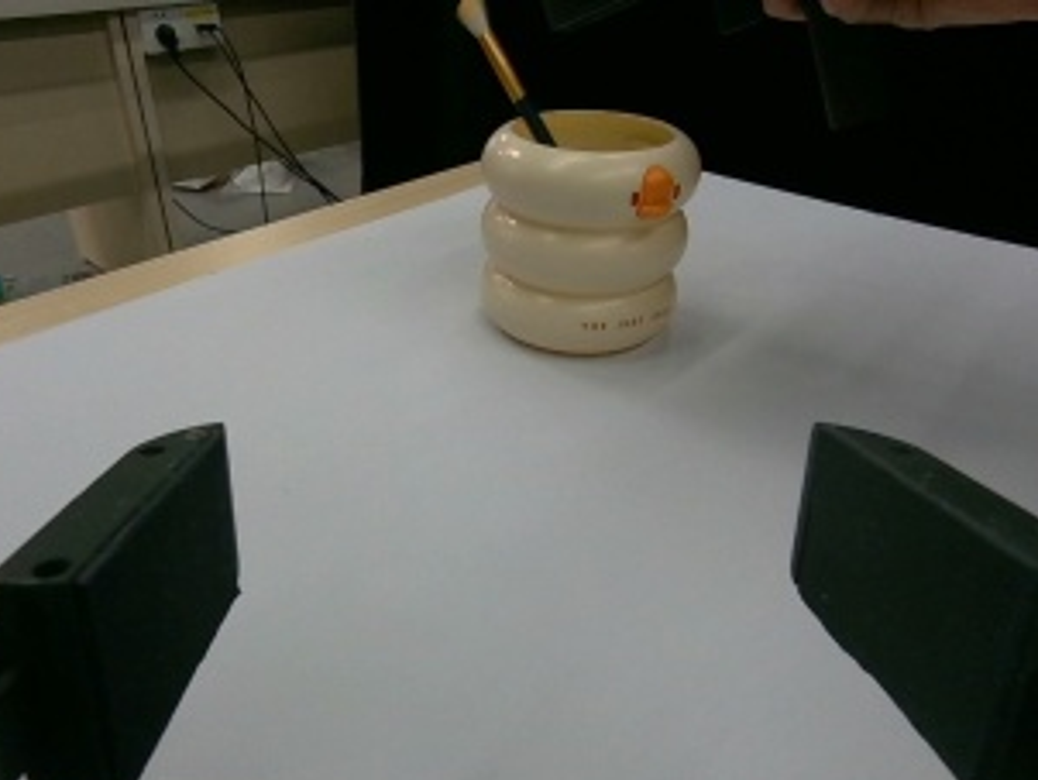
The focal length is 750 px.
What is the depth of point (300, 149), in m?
1.784
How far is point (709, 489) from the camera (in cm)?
29.5
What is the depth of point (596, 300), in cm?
35.5
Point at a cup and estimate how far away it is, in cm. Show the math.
Location: (586, 231)
Opposite edges: (482, 231), (685, 231)
Size in the image = 685 - 482 = 203 px
Physical size ≈ 9.6 cm
Distance from the camera = focal length · physical size / size in the image = 750 · 9.6 / 203 = 35.5 cm
